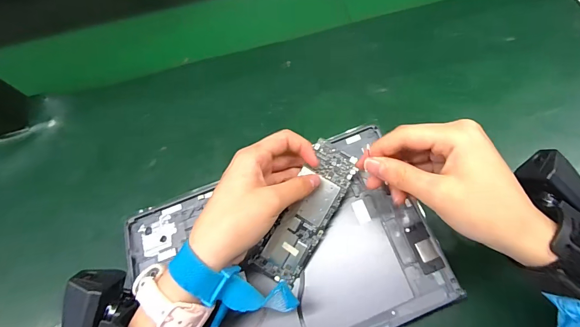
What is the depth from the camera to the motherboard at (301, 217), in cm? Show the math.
Edge pixels: (342, 151), (268, 277)
Actual size parallel to the image plane ≈ 12.7 cm
Size in the image = √((342 − 268)² + (277 − 151)²) = 146 px
Focal length ≈ 330 px
Depth = focal length × actual size ÷ size in the image = 330 × 12.7 ÷ 146 = 28.7 cm
